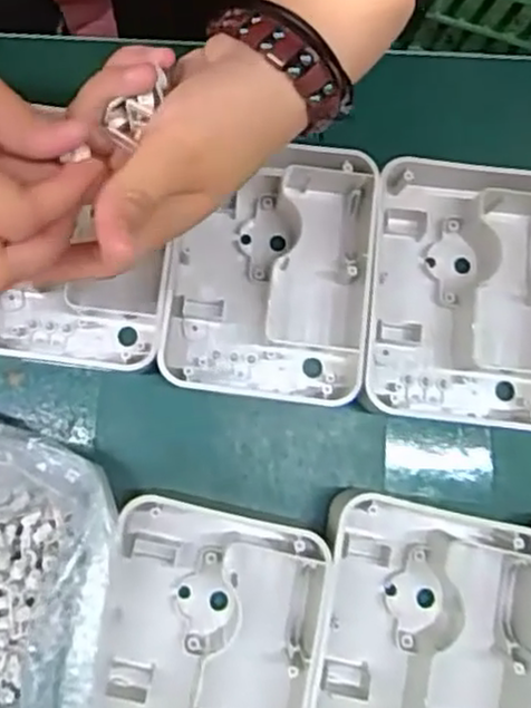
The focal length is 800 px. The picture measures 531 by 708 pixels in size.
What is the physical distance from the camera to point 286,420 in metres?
0.420

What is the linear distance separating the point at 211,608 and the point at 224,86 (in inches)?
9.88

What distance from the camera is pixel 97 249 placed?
0.310m

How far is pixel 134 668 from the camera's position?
395mm

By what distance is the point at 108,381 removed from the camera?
0.416 meters

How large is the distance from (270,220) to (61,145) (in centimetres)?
16.2

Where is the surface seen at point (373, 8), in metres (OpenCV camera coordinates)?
(0.039, -0.124, 0.277)

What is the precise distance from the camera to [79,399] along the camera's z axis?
41.3 cm

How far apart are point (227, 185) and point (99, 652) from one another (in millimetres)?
204

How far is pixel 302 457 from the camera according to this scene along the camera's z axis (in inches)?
16.48

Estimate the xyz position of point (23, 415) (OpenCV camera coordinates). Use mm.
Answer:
(-124, 31, 408)

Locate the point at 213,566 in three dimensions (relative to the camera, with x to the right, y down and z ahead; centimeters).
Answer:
(-2.6, 10.2, 40.0)

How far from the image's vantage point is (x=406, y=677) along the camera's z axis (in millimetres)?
403

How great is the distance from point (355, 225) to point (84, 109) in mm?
185

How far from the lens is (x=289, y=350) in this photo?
0.415 meters

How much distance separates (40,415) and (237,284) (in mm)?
122

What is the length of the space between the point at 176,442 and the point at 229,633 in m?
0.093

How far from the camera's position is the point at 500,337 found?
429 millimetres
